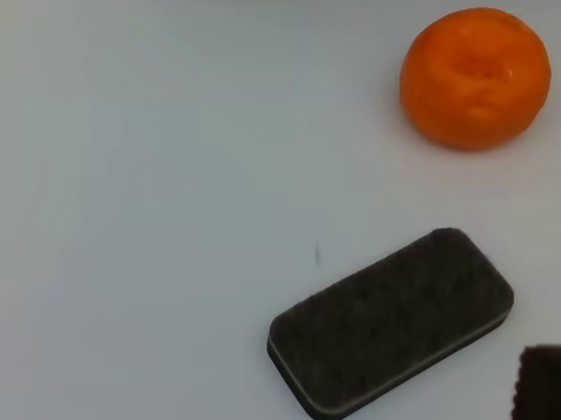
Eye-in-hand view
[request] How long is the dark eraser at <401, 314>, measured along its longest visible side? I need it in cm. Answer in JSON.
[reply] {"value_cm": 11.2}
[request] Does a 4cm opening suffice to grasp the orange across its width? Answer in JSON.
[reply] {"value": false}
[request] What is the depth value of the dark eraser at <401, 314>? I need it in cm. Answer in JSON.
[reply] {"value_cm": 38.1}
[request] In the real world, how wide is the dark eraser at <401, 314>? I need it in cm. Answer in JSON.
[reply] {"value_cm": 5.2}
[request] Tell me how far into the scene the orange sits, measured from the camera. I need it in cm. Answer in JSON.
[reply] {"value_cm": 42.1}
